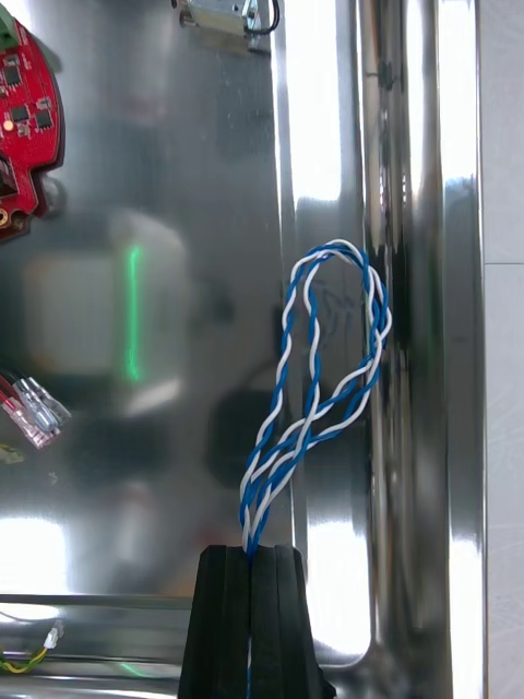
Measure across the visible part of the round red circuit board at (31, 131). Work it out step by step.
True size ≈ 6.5 cm
Opposite edges: (31, 36), (31, 216)
Size in pixels = 216 − 36 = 180 px
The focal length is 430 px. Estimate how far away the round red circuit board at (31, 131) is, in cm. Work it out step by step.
Depth = focal length × true size ÷ size in pixels = 430 × 6.5 ÷ 180 = 15.5 cm
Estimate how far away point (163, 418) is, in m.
0.164
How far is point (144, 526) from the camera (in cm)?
16.8
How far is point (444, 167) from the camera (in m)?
0.120
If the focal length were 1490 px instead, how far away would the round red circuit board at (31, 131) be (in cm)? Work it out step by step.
Depth = focal length × true size ÷ size in pixels = 1490 × 6.5 ÷ 180 = 53.8 cm
